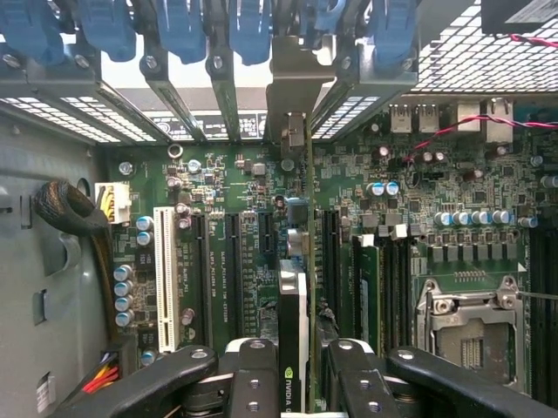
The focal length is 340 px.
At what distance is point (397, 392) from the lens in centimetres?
9.2

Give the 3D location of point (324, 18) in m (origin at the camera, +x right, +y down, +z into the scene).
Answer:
(0.014, -0.057, 0.100)

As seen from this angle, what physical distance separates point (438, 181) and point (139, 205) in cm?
19.3

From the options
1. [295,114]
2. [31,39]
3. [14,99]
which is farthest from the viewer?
[295,114]

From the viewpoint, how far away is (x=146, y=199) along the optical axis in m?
0.21

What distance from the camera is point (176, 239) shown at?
21.2 centimetres

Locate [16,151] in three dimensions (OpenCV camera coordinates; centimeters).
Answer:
(-10.7, -2.5, 13.8)

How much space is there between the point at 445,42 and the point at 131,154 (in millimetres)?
176

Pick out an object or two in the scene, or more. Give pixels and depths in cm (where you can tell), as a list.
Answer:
- processor socket [471,331]: 22.7 cm
- gpu [294,305]

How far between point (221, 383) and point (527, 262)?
234 millimetres

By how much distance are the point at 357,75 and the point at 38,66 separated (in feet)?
0.32

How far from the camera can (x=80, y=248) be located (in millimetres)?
179

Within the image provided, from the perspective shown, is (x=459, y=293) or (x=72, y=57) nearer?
(x=72, y=57)

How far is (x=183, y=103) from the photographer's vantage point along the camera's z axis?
0.13 m

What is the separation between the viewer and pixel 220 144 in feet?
0.71

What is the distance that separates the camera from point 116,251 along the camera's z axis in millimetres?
210

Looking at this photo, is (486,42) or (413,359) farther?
(486,42)

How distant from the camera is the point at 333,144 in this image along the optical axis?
0.22 m
